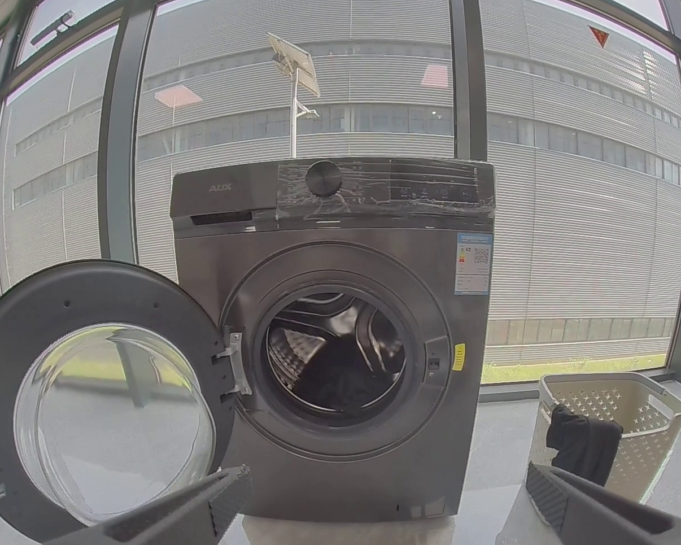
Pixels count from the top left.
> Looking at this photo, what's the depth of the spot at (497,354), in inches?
Roughly 44.9 in from the viewpoint.
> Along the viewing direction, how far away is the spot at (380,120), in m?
Approximately 1.112 m.
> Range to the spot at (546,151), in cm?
Somewhere near 101.7 cm.
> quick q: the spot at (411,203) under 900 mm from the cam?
yes
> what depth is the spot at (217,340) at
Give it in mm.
Depth: 497 mm.
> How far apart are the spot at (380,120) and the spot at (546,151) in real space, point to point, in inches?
About 27.4 in apart.
